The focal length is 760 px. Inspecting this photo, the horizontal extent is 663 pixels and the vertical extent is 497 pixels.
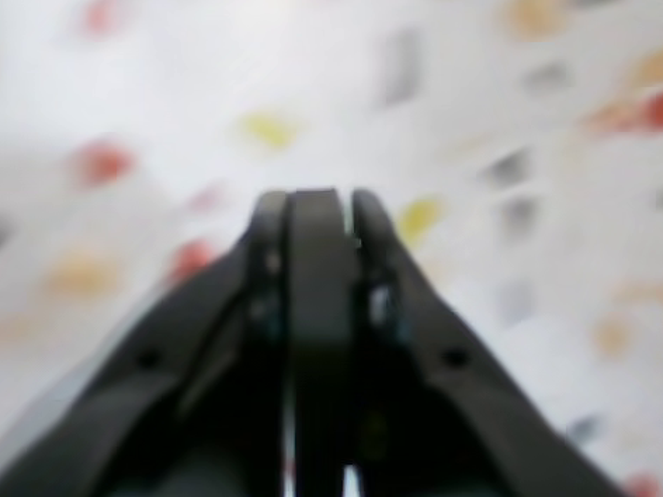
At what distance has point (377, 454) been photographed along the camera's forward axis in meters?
0.098

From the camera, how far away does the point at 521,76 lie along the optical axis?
0.159 meters

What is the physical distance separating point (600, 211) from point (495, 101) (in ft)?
0.108

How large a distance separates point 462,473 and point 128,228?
82 mm

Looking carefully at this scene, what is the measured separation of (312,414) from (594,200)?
0.096 m

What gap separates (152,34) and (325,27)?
0.106ft

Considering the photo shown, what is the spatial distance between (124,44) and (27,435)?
0.071 meters

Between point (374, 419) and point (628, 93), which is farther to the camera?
point (628, 93)

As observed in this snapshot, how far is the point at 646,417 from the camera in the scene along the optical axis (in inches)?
6.56

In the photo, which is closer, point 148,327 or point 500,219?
point 148,327

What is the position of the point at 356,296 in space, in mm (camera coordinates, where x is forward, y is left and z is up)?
(98, -3, -6)

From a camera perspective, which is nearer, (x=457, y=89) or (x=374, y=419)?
(x=374, y=419)

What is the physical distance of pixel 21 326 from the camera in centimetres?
13.1

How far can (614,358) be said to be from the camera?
0.165m

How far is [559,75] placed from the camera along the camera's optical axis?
16.2 centimetres

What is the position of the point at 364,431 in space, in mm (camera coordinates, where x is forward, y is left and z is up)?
(98, -4, -24)

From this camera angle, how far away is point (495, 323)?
157mm

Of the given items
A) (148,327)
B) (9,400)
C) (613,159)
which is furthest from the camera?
(613,159)

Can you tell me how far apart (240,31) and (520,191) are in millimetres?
64

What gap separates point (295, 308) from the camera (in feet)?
0.310

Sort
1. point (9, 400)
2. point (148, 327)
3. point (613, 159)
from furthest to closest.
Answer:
1. point (613, 159)
2. point (9, 400)
3. point (148, 327)

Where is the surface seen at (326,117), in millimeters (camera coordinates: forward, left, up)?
(148, 1, 25)

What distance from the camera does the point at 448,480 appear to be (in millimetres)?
81
